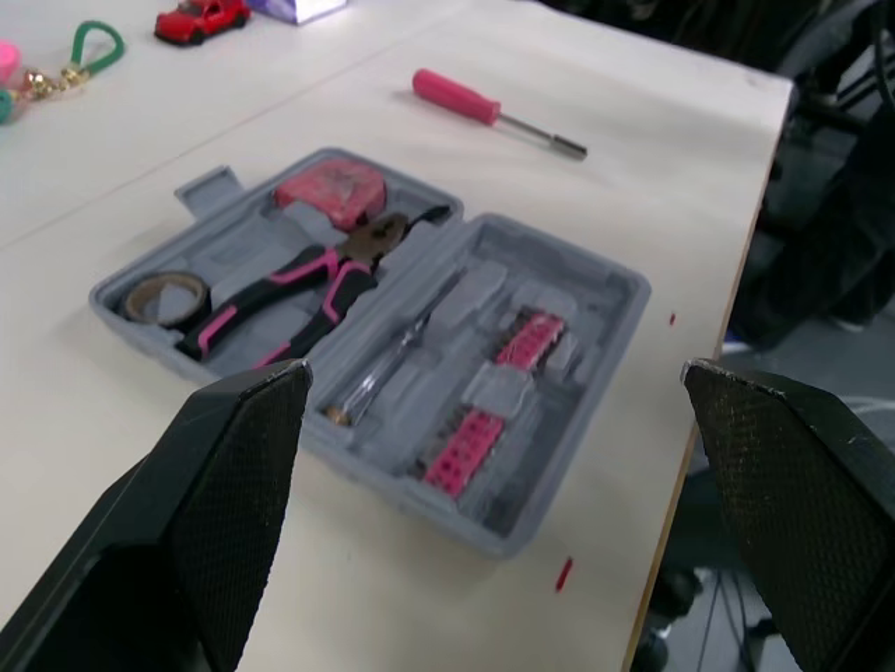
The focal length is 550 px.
would the tape roll at [172, 300] be more than 0.9 in across Yes
Please give distance of the tape roll at [172, 300] from the pink-and-black-handled pliers at [346, 265]. Answer in inches. A rough figure will do. Number only. 4
Estimate the camera's range to the tool case at [470, 434]. Answer in inches. A rough figure will do. Number only. 10
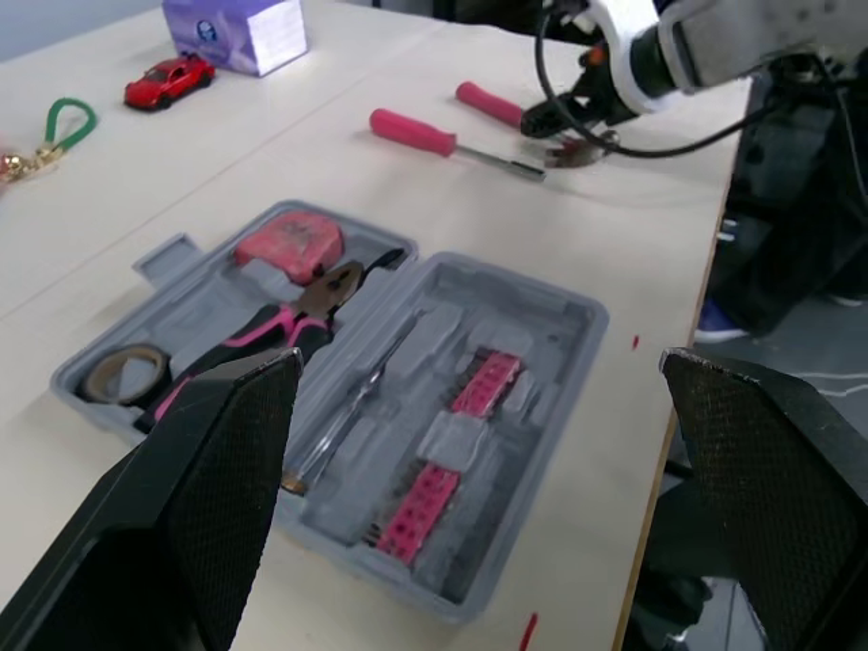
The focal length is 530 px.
Please give distance of the pink-handled screwdriver at [389, 125] from the tape roll at [106, 372]. Answer in inches. A rough figure will do. Number only. 12
Estimate the camera's range to the pink-handled screwdriver at [389, 125]. Answer in inches. A rough figure will do. Number only. 19
